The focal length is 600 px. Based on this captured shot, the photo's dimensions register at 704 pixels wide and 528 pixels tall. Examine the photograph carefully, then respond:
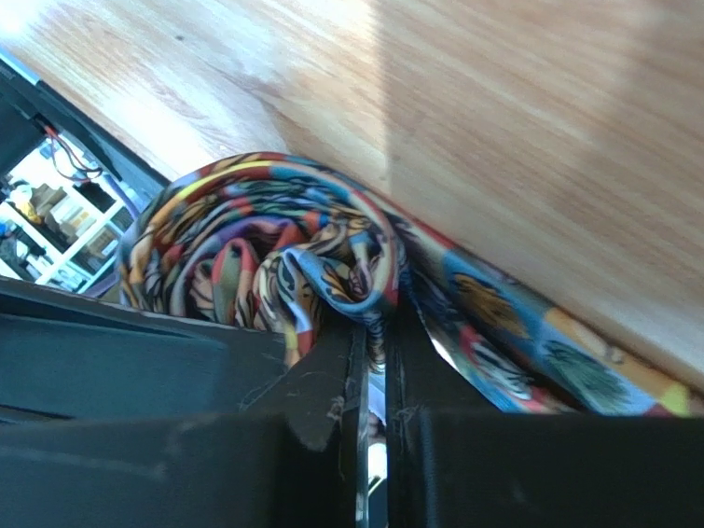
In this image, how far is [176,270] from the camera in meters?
0.136

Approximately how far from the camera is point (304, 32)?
0.279ft

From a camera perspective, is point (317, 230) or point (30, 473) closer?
point (30, 473)

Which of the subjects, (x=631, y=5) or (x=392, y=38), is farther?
(x=392, y=38)

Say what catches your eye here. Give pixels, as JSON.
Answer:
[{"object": "coiled tie", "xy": [256, 243]}]

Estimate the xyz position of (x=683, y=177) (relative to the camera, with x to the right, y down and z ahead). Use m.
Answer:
(0.032, -0.008, 0.055)

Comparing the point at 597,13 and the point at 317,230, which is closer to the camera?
the point at 597,13

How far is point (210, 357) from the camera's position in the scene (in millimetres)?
116

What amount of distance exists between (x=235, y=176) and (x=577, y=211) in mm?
86

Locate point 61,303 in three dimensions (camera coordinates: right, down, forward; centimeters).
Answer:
(-5.7, 0.8, 12.2)

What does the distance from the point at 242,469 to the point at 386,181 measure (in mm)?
82

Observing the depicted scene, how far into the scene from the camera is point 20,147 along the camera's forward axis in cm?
48.3

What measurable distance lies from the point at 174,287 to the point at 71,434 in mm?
100

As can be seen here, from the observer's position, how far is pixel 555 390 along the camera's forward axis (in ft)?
0.385

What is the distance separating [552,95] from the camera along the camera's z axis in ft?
0.192

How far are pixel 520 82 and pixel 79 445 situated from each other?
0.051 m

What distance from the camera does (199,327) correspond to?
0.389 feet

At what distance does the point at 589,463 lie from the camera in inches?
1.27
